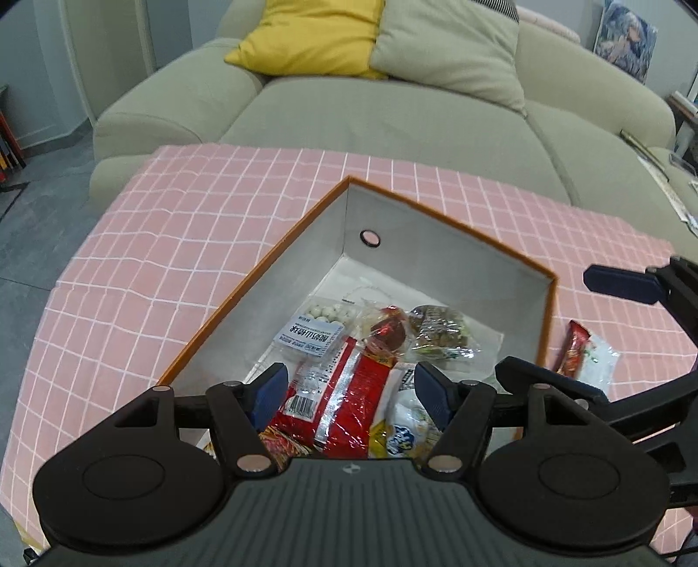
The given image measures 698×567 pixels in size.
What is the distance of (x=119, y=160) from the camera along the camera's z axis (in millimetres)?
510

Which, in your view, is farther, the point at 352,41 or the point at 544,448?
the point at 352,41

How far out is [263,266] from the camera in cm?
22.5

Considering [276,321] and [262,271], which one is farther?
[276,321]

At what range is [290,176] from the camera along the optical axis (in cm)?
45.9

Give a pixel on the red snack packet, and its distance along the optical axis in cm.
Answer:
(349, 388), 26.0 cm

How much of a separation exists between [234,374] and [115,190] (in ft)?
1.717

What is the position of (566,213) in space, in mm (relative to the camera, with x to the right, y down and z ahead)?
(393, -144, 489)

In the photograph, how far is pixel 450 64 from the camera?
2.095ft

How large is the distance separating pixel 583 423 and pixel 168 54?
293.3 cm

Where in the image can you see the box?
(441, 257)

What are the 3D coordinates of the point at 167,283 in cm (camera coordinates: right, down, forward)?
(-21.3, -1.1, 33.6)

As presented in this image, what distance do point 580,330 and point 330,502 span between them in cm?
40.6

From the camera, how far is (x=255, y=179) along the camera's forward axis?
45.0cm

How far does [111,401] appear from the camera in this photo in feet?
0.829

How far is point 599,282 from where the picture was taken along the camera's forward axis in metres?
0.150

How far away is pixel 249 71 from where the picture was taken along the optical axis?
0.674 metres

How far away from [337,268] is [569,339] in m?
0.292

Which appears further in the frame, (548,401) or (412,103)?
(412,103)
